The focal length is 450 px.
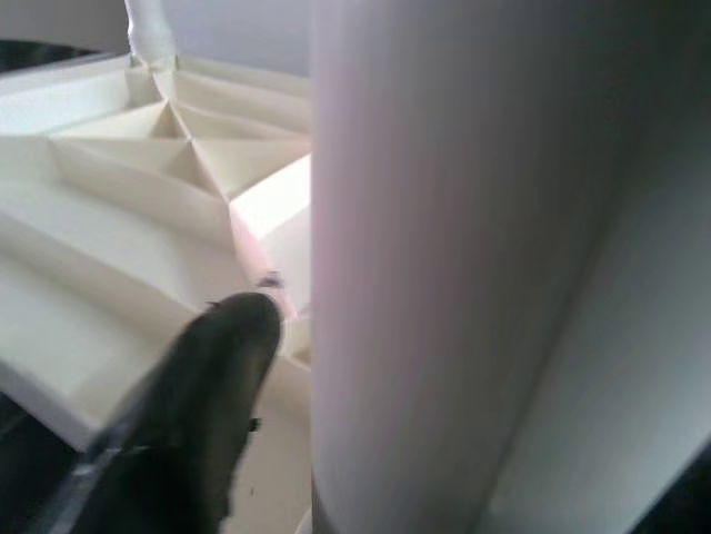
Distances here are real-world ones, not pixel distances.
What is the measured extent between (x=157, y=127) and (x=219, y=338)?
1.044ft

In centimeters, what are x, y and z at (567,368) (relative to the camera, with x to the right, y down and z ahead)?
(2.7, 1.4, 5.7)

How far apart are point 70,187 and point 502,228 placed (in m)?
0.306

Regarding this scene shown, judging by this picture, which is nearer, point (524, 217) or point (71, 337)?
point (524, 217)

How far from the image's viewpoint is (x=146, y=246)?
0.246m

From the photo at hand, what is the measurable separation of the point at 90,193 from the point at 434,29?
0.279 metres

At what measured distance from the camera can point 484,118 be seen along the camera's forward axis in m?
0.063

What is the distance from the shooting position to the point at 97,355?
7.10 inches

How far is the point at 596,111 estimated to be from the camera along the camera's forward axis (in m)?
0.042

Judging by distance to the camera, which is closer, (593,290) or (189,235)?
(593,290)

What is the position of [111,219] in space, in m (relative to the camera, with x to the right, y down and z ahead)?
(-0.142, -0.024, 0.262)

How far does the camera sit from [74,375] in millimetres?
171

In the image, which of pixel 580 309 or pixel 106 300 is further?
pixel 106 300

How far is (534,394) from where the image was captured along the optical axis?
0.059m

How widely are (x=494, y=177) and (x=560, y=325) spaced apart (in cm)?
2.0

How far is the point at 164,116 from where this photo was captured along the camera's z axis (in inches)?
13.55

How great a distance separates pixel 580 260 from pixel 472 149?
2.1cm

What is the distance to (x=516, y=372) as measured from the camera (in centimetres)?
5.5

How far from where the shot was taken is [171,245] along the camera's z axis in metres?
0.246

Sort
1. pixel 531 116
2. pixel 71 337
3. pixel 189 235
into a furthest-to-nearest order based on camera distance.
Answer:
pixel 189 235 > pixel 71 337 > pixel 531 116

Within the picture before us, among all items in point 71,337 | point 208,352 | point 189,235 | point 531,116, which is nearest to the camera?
point 531,116

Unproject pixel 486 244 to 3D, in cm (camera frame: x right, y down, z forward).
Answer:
(1.5, -0.2, 5.3)
